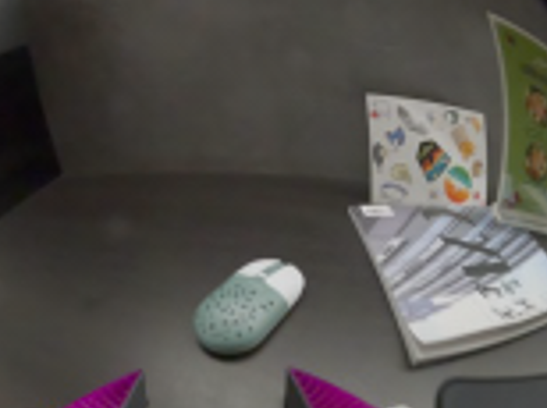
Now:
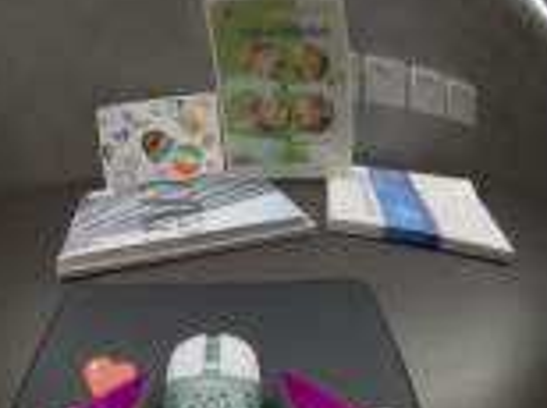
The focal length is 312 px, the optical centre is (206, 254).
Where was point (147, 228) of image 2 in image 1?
[480, 288]
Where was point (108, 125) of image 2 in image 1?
[380, 119]
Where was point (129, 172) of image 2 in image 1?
[401, 186]
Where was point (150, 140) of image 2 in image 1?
[427, 151]
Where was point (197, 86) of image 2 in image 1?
[467, 102]
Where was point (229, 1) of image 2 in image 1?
[510, 29]
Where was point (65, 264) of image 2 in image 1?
[430, 345]
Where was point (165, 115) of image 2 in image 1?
[441, 125]
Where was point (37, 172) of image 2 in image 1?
[244, 156]
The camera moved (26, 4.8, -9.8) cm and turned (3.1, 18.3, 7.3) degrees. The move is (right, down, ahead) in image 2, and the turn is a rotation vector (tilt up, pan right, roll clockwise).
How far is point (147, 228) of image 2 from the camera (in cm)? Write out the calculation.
In image 1: (480, 288)
Lens distortion: too large to triangulate
Estimated depth ≈ 37.4 cm
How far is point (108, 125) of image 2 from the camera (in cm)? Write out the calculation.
In image 1: (380, 119)
Lens distortion: too large to triangulate
Estimated depth ≈ 49.2 cm
